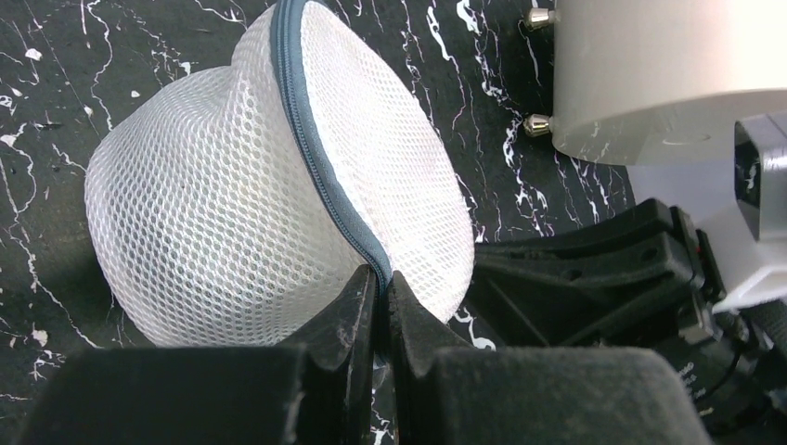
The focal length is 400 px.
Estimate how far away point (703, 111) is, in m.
0.32
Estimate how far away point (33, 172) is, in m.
0.21
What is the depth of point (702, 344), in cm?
15.7
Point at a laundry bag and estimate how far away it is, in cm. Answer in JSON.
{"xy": [271, 180], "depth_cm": 14.5}
